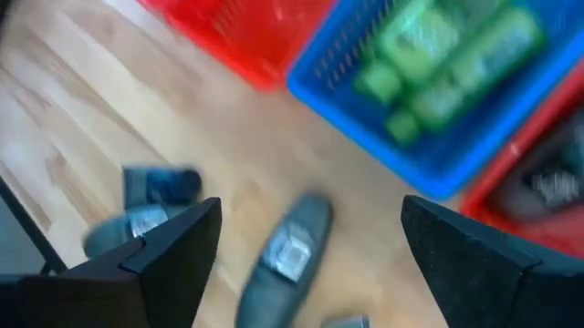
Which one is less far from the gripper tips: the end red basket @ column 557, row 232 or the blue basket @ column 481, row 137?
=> The blue basket.
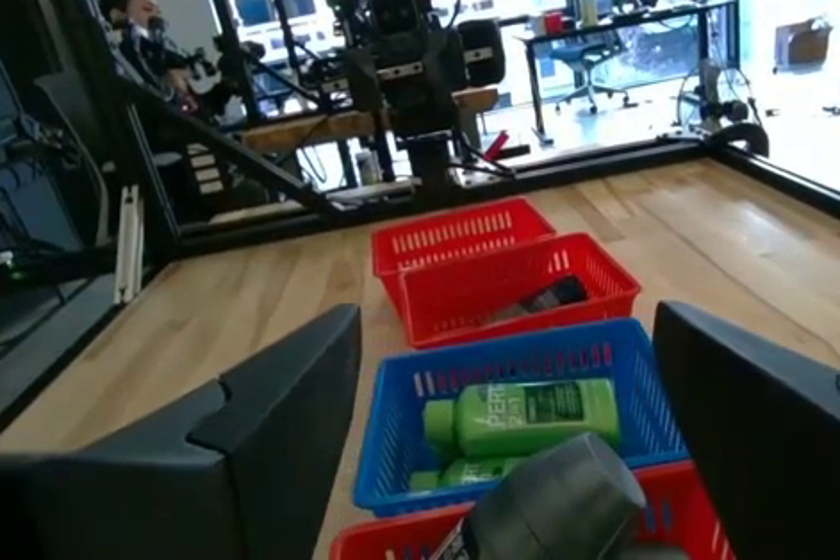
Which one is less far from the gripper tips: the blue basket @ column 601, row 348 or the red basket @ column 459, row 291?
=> The blue basket.
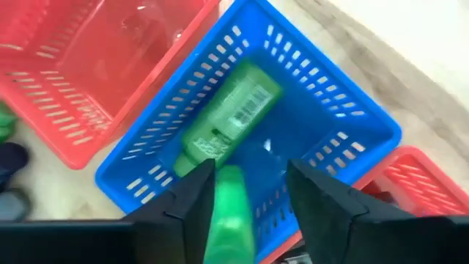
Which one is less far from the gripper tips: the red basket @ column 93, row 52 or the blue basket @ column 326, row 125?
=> The blue basket.
